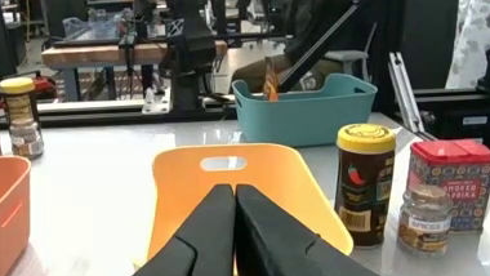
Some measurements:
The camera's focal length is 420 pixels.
Which way, and how far, should the hand shift sideways to be centered on the jar seen at (426, 200)? Measure in centimetres. Answer: right by 18.6
How much does the wrist need to advance for the fingertips to be even with the jar seen at (426, 200)? Measure in centimetres. Leave out the unit. Answer: 22.3
